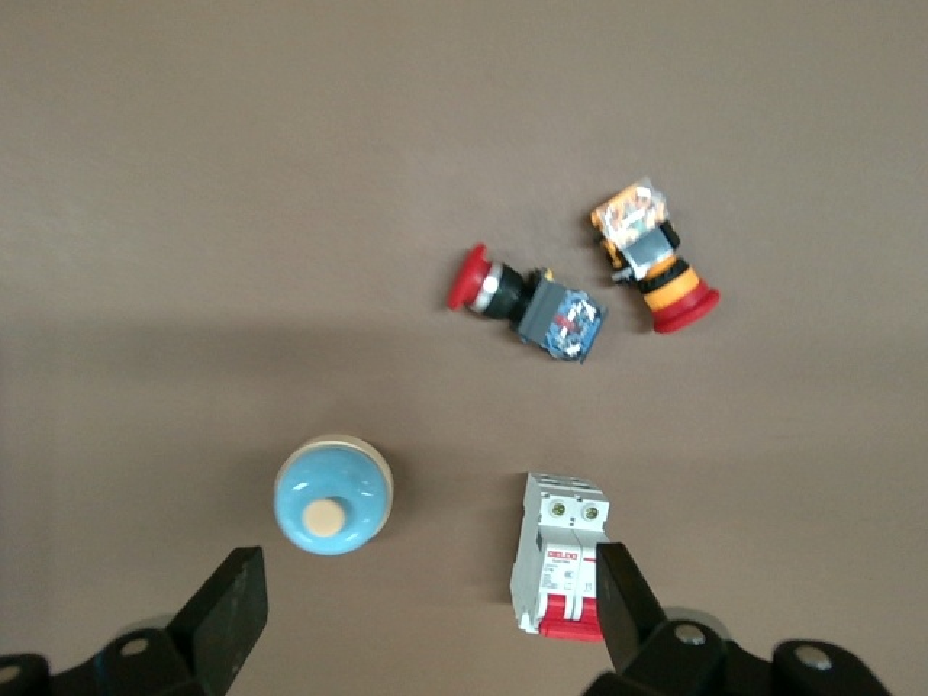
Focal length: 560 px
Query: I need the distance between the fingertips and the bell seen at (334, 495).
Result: Roughly 135 mm.
